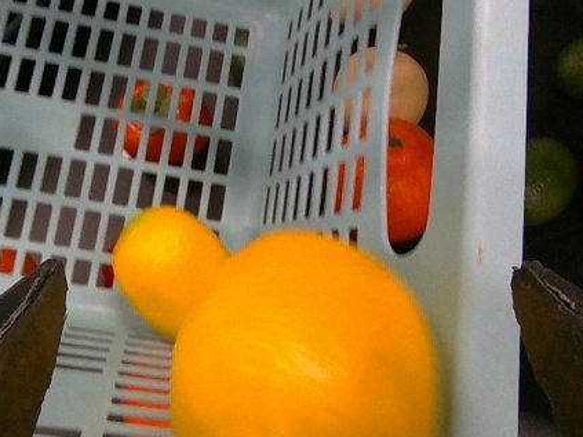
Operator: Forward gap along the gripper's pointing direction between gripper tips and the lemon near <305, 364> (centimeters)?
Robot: 1.2 centimeters
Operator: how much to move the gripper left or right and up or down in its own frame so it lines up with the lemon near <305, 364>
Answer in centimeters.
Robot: 0.8 centimeters right, then 3.7 centimeters down
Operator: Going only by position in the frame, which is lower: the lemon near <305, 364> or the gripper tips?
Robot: the lemon near <305, 364>
